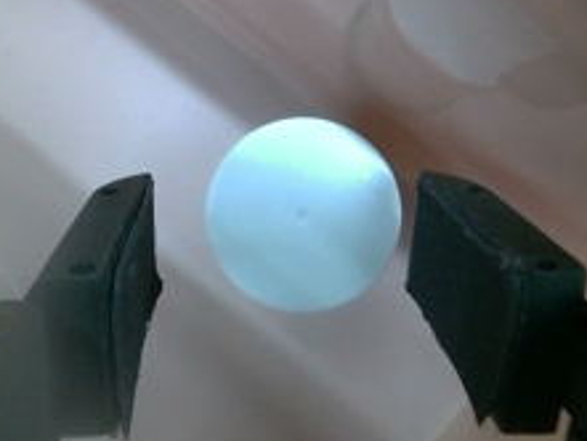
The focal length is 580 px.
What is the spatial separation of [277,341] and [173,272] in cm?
3.8

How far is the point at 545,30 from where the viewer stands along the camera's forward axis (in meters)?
0.173

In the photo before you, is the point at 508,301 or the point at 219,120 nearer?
the point at 508,301

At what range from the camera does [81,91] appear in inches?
6.54

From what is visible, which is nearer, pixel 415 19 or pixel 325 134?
pixel 325 134

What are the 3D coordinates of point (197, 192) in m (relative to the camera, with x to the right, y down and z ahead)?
(-0.029, -0.008, 0.171)

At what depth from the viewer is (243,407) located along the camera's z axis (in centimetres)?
17.9

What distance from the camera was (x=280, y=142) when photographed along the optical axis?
0.115 meters

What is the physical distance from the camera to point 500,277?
7.7 centimetres

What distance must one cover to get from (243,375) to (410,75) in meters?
0.102

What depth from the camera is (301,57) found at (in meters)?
0.168

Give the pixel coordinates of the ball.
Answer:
(304, 213)

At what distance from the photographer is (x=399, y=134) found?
0.172m

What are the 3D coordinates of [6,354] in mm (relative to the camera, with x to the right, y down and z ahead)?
(-31, 14, 60)

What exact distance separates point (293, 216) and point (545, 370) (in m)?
0.054

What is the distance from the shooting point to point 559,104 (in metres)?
0.175

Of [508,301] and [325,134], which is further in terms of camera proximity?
[325,134]

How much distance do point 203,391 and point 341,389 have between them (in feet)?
0.137
